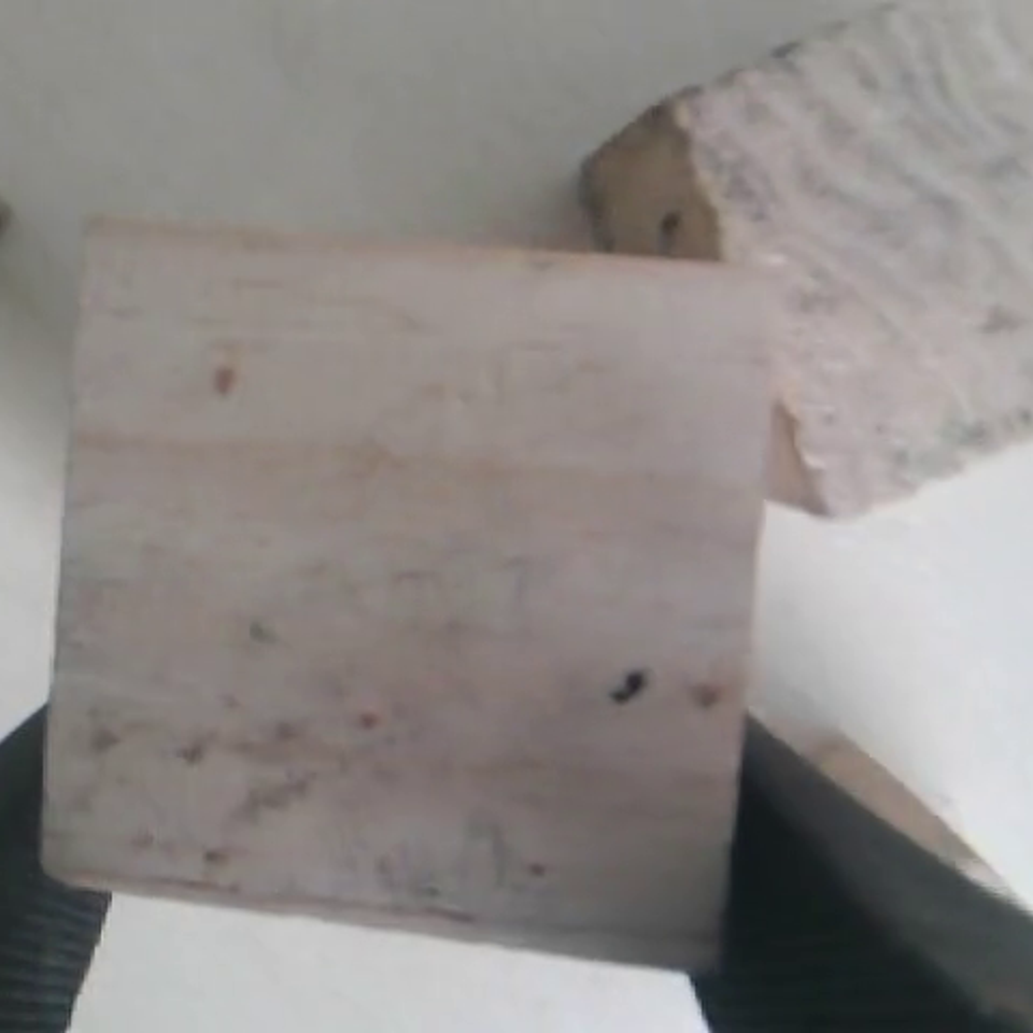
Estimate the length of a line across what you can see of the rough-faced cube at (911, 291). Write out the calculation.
Real size ≈ 4.8 cm
Edge pixels: (801, 41), (982, 453)
Size in the image = sqrt((982 - 801)^2 + (453 - 41)^2) = 450 px
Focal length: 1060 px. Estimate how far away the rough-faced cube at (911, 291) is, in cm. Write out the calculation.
Distance = focal length * real size / size in the image = 1060 * 4.8 / 450 = 11.3 cm
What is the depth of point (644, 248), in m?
0.137
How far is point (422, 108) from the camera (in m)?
0.157
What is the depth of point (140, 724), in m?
0.086
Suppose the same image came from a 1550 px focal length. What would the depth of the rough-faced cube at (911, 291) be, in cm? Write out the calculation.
Distance = focal length * real size / size in the image = 1550 * 4.8 / 450 = 16.5 cm
